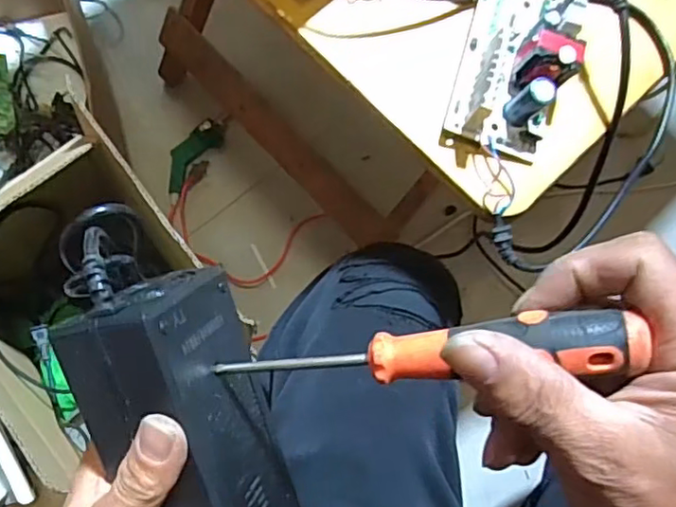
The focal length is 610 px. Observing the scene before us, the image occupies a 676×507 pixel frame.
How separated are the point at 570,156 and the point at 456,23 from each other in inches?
4.73

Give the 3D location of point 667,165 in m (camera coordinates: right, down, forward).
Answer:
(0.515, -0.128, 1.055)

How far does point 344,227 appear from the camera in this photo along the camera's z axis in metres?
0.89

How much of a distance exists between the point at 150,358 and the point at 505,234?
0.806 feet

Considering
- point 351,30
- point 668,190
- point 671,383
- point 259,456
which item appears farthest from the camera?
point 668,190

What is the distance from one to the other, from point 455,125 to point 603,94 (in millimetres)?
108

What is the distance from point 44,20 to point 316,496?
35.88 inches

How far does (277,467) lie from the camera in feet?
1.00

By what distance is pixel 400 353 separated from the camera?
0.788 ft

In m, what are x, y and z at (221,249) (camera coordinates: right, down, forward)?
(-0.190, -0.001, 0.960)

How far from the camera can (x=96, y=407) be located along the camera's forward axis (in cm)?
25.2

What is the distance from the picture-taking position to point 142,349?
0.24 m

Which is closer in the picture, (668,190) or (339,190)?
(339,190)

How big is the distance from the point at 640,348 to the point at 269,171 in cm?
82.5

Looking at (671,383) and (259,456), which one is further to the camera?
(259,456)

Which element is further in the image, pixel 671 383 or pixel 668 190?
pixel 668 190

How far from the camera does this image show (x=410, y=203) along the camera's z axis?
84.8 cm

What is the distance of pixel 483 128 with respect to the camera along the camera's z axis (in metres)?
0.43

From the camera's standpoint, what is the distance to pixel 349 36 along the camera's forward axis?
1.480 feet

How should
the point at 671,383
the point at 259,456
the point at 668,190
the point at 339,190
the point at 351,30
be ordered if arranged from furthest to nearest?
the point at 668,190, the point at 339,190, the point at 351,30, the point at 259,456, the point at 671,383

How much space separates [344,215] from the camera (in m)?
0.89

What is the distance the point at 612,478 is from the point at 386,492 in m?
0.27

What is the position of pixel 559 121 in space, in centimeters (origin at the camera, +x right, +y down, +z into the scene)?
(14.5, -8.4, 44.4)
